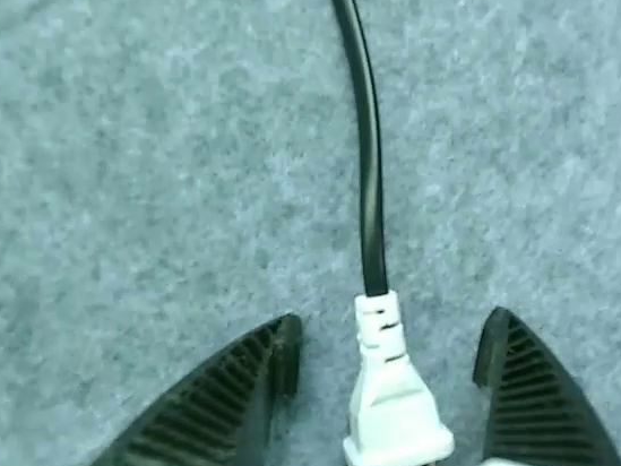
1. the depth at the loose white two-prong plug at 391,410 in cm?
11.1
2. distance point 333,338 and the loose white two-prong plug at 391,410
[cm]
2.0
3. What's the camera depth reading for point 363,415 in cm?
11.1
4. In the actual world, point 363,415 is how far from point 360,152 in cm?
5.9
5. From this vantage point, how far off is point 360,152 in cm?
11.8
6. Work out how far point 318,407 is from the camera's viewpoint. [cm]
11.9
